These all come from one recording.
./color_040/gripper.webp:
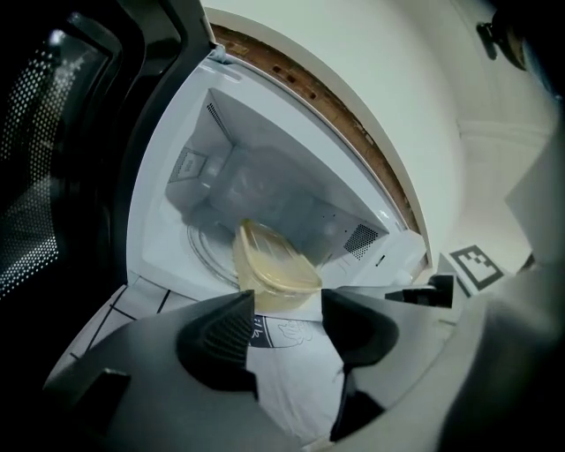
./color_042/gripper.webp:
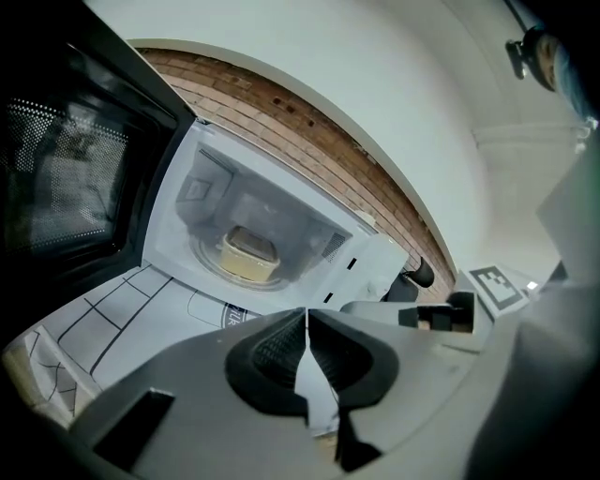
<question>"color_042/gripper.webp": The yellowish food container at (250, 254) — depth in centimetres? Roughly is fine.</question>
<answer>about 24cm</answer>
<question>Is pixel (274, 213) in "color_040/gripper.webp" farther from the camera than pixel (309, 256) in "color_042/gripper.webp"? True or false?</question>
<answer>true</answer>
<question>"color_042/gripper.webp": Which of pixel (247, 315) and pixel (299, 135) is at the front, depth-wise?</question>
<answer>pixel (247, 315)</answer>
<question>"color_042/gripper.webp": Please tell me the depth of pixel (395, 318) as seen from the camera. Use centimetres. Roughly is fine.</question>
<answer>about 9cm</answer>
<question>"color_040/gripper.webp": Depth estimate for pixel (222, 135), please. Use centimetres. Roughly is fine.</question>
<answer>about 18cm</answer>
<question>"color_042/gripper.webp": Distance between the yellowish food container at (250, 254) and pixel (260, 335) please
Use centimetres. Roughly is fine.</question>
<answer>about 19cm</answer>
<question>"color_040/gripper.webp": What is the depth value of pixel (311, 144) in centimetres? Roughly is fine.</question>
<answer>about 10cm</answer>
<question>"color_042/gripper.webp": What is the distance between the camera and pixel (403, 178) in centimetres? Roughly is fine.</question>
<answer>about 61cm</answer>
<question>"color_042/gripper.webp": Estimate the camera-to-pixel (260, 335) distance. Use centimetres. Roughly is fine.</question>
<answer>about 6cm</answer>
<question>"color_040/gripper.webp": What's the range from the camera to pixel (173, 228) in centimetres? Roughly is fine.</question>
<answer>about 16cm</answer>
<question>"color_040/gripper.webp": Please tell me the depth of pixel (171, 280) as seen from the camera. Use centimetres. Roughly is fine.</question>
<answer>about 12cm</answer>
